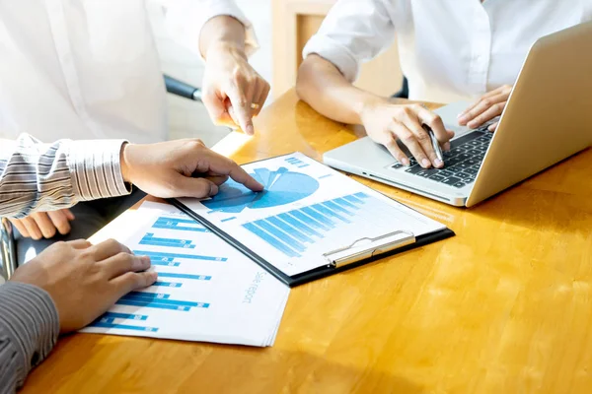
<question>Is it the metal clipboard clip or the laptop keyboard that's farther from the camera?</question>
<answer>laptop keyboard</answer>
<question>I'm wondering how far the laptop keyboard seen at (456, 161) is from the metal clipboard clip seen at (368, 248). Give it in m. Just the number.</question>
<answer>0.310</answer>
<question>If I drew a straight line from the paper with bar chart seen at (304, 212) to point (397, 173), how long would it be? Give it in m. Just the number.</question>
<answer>0.183</answer>
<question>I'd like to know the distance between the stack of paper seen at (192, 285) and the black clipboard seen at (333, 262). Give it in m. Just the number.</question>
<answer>0.166</answer>
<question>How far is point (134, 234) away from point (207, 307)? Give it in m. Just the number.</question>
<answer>0.187</answer>
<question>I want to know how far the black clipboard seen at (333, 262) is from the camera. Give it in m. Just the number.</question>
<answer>1.124</answer>
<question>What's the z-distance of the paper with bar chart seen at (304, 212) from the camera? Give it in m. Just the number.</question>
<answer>1.241</answer>
